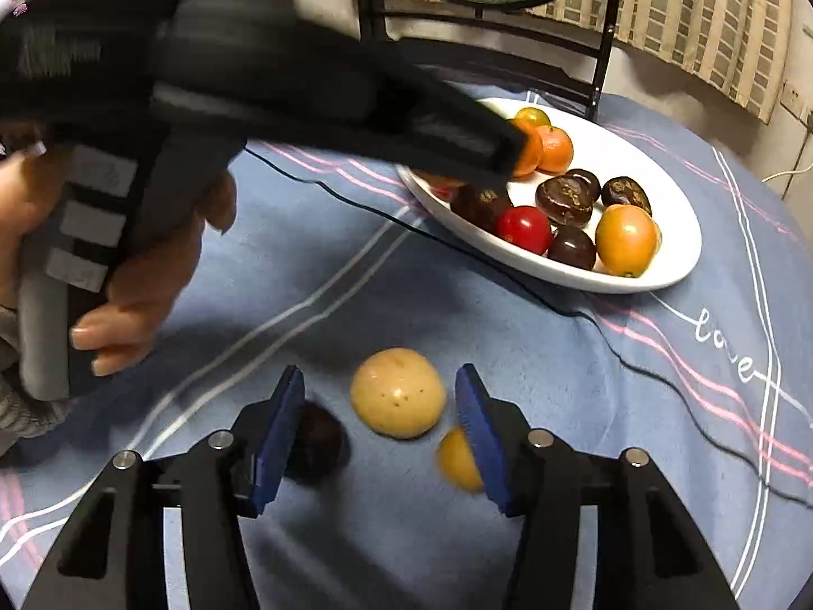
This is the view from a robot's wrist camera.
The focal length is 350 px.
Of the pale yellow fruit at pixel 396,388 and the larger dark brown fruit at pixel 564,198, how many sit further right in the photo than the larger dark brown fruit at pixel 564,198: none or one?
none
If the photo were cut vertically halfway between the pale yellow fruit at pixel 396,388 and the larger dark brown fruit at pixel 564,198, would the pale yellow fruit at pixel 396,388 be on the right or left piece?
left
